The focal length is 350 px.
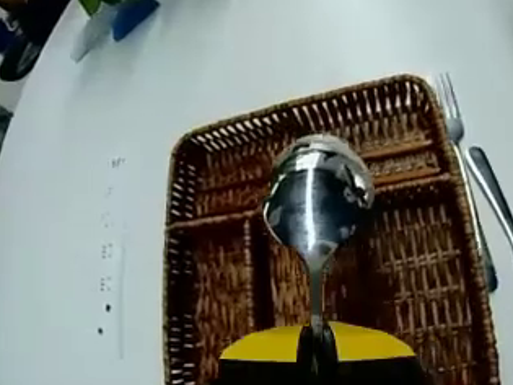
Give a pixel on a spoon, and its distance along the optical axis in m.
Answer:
(316,196), 0.134 m

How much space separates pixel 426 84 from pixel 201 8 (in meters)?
0.43

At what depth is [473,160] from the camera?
253mm

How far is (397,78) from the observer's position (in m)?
0.26

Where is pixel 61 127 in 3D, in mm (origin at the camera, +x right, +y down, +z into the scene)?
(-396, -122, 602)

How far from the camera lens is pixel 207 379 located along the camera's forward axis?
0.28 meters

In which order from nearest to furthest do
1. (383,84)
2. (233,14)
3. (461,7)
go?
(383,84) < (461,7) < (233,14)

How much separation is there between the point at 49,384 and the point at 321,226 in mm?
512

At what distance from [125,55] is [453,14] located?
21.48 inches

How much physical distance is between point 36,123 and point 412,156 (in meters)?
0.79

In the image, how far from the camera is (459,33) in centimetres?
30.0

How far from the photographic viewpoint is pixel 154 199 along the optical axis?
401 millimetres

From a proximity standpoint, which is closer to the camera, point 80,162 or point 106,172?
point 106,172

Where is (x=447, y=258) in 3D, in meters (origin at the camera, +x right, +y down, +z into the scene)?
(0.146, 0.053, 0.235)

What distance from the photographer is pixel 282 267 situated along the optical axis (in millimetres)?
295

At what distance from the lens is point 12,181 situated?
653 mm

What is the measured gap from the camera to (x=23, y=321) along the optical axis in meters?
0.46

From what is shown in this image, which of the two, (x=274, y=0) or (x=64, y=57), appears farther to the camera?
(x=64, y=57)
